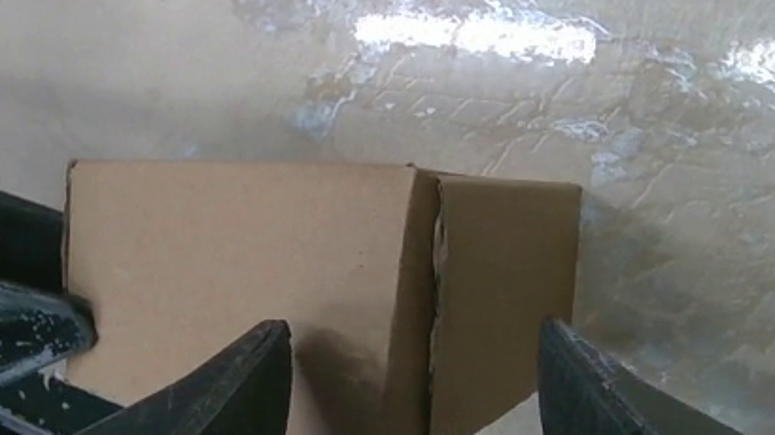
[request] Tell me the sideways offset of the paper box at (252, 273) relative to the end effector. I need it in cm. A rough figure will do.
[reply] 4 centimetres left
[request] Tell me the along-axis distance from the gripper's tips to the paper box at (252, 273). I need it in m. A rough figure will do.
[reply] 0.02 metres
